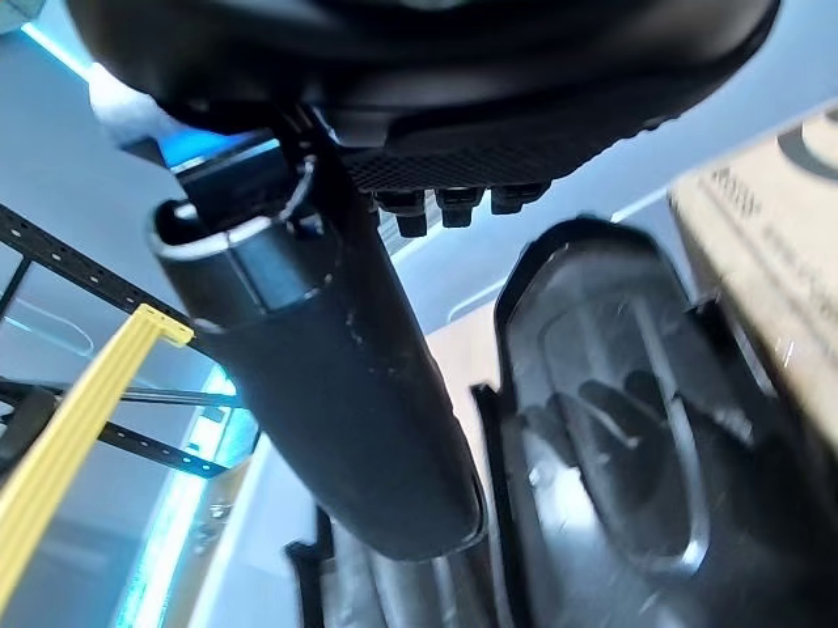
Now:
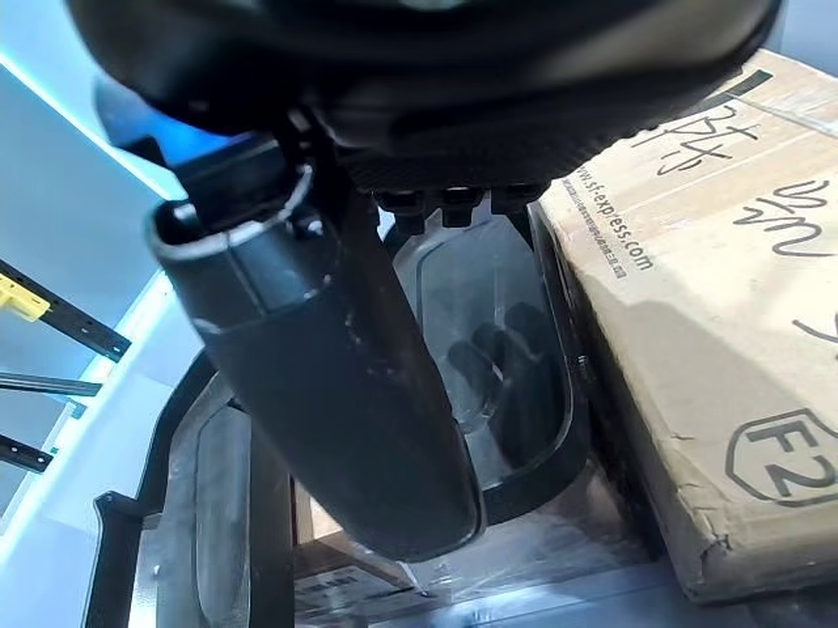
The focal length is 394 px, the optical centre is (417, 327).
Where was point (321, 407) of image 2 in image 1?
on the gripper
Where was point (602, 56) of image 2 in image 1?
on the gripper
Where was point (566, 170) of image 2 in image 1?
on the gripper
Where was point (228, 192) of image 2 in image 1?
on the gripper
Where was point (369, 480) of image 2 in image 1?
on the gripper
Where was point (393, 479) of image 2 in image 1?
on the gripper
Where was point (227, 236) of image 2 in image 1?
on the gripper
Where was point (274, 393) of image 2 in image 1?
on the gripper
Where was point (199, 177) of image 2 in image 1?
on the gripper
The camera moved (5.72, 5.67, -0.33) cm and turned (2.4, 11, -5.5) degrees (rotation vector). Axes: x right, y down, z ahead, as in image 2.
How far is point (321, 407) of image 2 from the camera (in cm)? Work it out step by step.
Same point in image 1: it moves with the camera, so can't triangulate
Estimated depth: about 6.0 cm
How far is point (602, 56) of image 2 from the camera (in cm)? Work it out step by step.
Same point in image 1: it moves with the camera, so can't triangulate
Estimated depth: about 4.2 cm
